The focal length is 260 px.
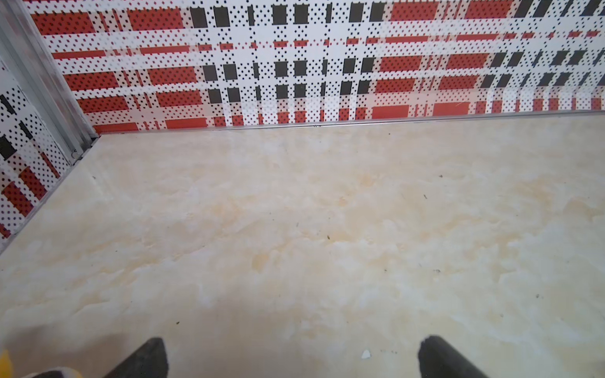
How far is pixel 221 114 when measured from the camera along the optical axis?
45.3 cm

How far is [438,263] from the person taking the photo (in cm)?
24.2

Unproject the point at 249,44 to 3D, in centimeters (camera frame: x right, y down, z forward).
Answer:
(-7.9, -19.8, 39.7)

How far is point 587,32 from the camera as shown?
45.0 centimetres

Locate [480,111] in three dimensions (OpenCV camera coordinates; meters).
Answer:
(0.332, -0.134, 0.510)

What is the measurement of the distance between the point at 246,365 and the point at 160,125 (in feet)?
1.318

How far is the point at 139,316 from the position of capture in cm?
20.0

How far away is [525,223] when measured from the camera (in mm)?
280

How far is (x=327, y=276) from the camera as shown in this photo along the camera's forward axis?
0.229m

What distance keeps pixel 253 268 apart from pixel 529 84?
580 millimetres

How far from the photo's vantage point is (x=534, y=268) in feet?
0.786

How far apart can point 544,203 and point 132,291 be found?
42.8 cm

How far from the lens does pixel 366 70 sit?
447mm

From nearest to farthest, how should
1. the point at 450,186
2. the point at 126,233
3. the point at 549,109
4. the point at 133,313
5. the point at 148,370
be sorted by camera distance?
the point at 148,370 → the point at 133,313 → the point at 126,233 → the point at 450,186 → the point at 549,109

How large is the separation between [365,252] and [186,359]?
169mm

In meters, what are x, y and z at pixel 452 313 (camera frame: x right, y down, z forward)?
(0.118, 0.093, 0.208)

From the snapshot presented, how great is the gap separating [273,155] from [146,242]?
0.607 ft

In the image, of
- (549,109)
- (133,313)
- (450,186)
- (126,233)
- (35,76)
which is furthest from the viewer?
(549,109)

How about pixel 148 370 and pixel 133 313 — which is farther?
pixel 133 313

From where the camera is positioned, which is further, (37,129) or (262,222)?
(37,129)

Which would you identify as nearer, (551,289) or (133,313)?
(133,313)

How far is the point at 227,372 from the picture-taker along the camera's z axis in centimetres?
17.3

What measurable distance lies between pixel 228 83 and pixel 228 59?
35 millimetres
